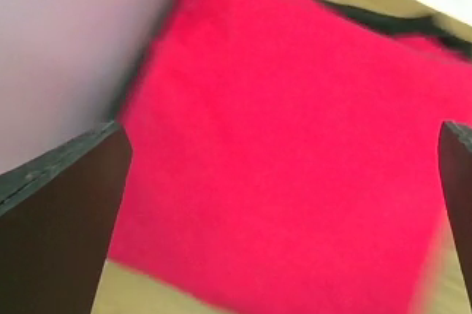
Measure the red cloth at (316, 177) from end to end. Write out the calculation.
True span ≈ 23.7 cm
Edge pixels: (126, 107), (441, 224)
Span in pixels = √((441 − 126)² + (224 − 107)²) = 336 px
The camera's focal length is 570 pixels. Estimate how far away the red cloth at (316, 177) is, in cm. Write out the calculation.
Depth = focal length × true span ÷ span in pixels = 570 × 23.7 ÷ 336 = 40.2 cm
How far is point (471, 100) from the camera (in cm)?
40.9
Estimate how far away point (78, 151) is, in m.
0.119
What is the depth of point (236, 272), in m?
0.374
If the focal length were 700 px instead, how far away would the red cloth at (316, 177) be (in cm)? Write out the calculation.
Depth = focal length × true span ÷ span in pixels = 700 × 23.7 ÷ 336 = 49.4 cm
